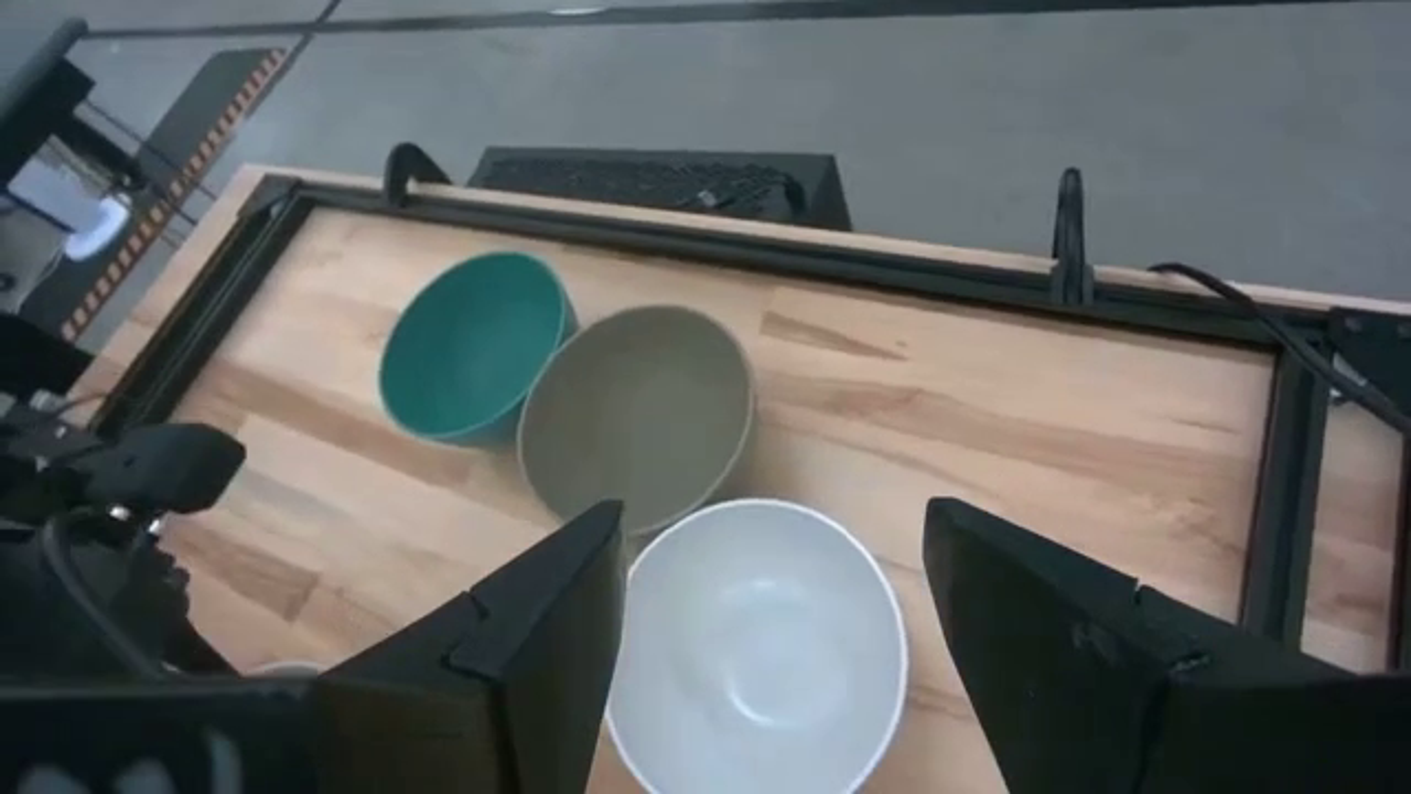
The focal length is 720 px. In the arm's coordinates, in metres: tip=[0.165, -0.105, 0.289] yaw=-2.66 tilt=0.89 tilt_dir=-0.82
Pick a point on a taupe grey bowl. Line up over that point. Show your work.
Taupe grey bowl: at (640, 406)
Where the gripper would land: (900, 689)
Offset right in the picture ≈ -0.148 m
Offset up in the picture ≈ 0.181 m
Picture right, in the arm's axes = (cos(yaw), sin(yaw)) = (cos(-2.66), sin(-2.66)) = (-0.886, -0.463)
Picture up, in the arm's axes = (-sin(yaw), cos(yaw)) = (0.463, -0.886)
Move = offset right × picture right + offset up × picture up = -0.148 × (-0.886, -0.463) + 0.181 × (0.463, -0.886) = (0.215, -0.092) m
Target = tip + move = (0.165, -0.105) + (0.215, -0.092) = (0.380, -0.197) m
Distance to move = √(0.215² + (-0.092)²) = 0.234 m
Lined up before the move (within 0.02 m)? 0.234 ≥ 0.02, so no
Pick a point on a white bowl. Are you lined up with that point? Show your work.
White bowl: at (757, 695)
Where the gripper would land: (900, 689)
Offset right in the picture ≈ -0.080 m
Offset up in the picture ≈ 0.005 m
Picture right, in the arm's axes = (cos(yaw), sin(yaw)) = (cos(-2.66), sin(-2.66)) = (-0.886, -0.463)
Picture up, in the arm's axes = (-sin(yaw), cos(yaw)) = (0.463, -0.886)
Move = offset right × picture right + offset up × picture up = -0.080 × (-0.886, -0.463) + 0.005 × (0.463, -0.886) = (0.073, 0.033) m
Target = tip + move = (0.165, -0.105) + (0.073, 0.033) = (0.238, -0.072) m
Distance to move = √(0.073² + 0.033²) = 0.080 m
Lined up (within 0.02 m)? 0.080 ≥ 0.02, so no
